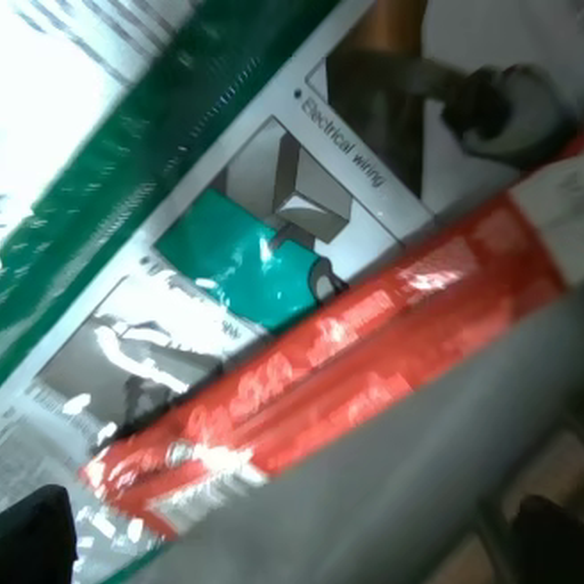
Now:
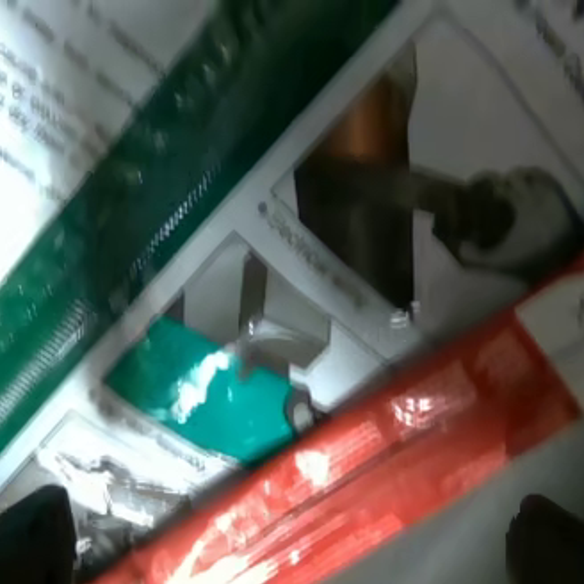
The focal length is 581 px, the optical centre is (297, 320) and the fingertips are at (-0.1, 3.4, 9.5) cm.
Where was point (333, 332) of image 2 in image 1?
[353, 209]
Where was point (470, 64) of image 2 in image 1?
out of view
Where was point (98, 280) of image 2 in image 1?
[155, 156]
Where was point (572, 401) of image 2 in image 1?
[559, 273]
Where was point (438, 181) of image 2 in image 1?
[448, 71]
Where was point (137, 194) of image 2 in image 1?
[191, 80]
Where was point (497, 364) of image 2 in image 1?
[494, 238]
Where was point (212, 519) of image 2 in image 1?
[243, 377]
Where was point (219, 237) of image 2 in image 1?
[259, 120]
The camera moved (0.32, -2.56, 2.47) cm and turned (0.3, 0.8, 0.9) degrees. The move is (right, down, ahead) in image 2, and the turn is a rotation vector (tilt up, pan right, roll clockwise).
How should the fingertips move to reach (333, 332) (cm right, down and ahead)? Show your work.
In image 1: (353, 209)
Lens distortion: small
With the camera's turn undone = (353, 209) rotated by (-0.3, -0.8, -0.9) degrees = (343, 211)
Disparity in y = 211 - 332 = -121 px
Pixels from centre = 211 - 320 = -109 px
Depth = (focal length × move down - pixels from centre × move ahead) / disparity = (581 × (-2.56) - (-109) × 2.47) / (-121) = (-1487.36 - (-269.23)) / (-121) = -1218.13 / (-121) = 10.1 cm
Right of the camera = (x - centre x) × depth / focal length = (333 - 297) × 10.1 / 581 = 0.6 cm
Down from the camera = (y - centre y) × depth / focal length = (332 - 320) × 10.1 / 581 = 0.2 cm
Offset = (right, down, depth) - fingertips = (0.6, 0.2, 10.1) - (-0.1, 3.4, 9.5) = (0.7, -3.2, 0.6) cm
Would the fingertips close on that exact spot? no
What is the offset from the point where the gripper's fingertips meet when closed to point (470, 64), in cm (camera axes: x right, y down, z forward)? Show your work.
In image 1: out of view, so can't triangulate
Estimated depth ≈ 9.0 cm
Right of the camera = (x - centre x) × depth / focal length = (470 - 297) × 9.0 / 581 = 2.7 cm
Down from the camera = (y - centre y) × depth / focal length = (64 - 320) × 9.0 / 581 = -4.0 cm
Offset = (right, down, depth) - fingertips = (2.7, -4.0, 9.0) - (-0.1, 3.4, 9.5) = (2.8, -7.4, -0.5) cm
Would the fingertips close on that exact spot? no
